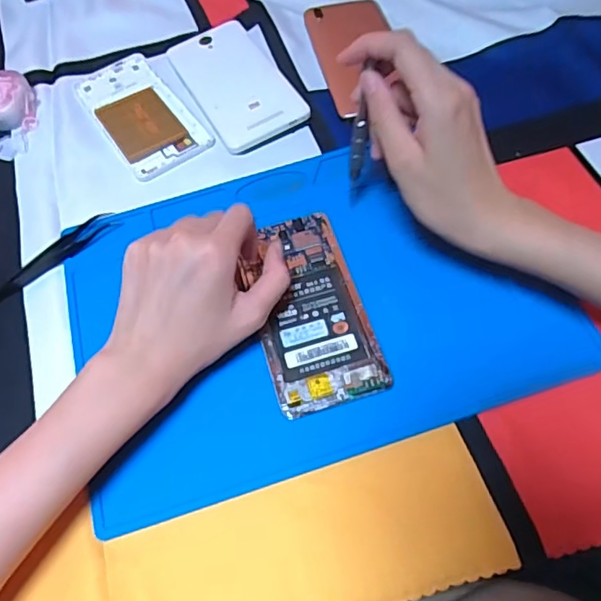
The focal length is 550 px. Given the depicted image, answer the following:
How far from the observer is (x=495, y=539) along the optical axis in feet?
0.974

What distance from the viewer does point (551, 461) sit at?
31.6cm

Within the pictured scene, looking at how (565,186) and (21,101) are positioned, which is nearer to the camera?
(565,186)

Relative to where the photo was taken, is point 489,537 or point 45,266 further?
point 45,266

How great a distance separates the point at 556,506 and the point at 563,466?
2.4 cm

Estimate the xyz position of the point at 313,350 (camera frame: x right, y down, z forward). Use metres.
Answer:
(0.008, 0.032, 0.350)

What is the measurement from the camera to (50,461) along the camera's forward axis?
27.8cm

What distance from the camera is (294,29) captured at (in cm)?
51.2

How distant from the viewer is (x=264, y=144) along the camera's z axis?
0.449 metres

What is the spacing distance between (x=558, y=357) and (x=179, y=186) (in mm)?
300

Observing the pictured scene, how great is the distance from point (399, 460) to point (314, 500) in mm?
54

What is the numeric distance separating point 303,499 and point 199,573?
0.067 meters

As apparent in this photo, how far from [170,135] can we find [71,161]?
0.277ft

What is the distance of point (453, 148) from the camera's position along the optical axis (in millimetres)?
305

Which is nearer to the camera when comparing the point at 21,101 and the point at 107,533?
the point at 107,533

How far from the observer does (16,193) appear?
0.445 m

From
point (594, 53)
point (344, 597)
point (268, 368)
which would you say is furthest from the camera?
point (594, 53)

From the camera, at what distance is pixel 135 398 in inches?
11.84

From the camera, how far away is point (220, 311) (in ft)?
1.034

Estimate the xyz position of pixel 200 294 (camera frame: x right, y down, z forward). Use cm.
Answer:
(-5.6, -0.3, 30.9)

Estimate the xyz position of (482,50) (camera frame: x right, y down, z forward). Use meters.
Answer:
(0.159, -0.219, 0.483)

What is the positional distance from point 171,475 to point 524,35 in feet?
1.489

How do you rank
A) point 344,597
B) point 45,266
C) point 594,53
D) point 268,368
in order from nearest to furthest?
point 344,597 → point 268,368 → point 45,266 → point 594,53
